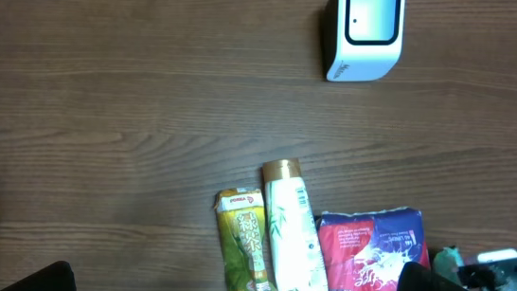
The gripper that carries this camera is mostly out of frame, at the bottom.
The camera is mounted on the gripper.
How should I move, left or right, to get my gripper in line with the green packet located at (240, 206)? right
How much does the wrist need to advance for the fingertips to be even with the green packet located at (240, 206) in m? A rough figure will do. 0.24
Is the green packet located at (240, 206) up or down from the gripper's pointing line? down
